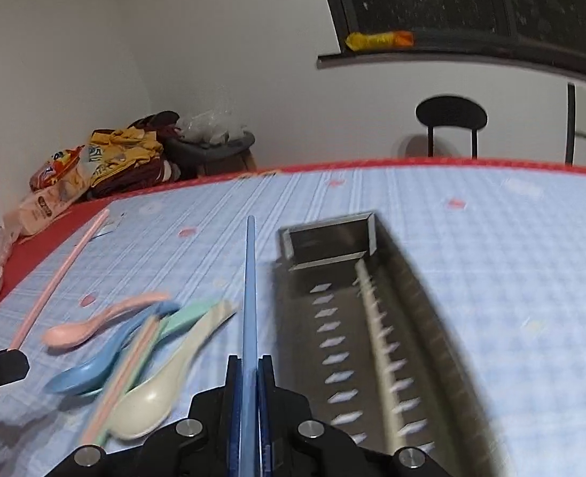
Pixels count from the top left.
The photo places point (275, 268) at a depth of thirty-three centimetres.
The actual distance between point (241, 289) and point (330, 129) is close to one hundred seven centimetres.
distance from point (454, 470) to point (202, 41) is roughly one hundred forty-five centimetres
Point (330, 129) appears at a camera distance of one hundred twenty-four centimetres.
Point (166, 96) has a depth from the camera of one hundred twenty-eight centimetres.
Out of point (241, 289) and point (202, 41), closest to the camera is point (241, 289).
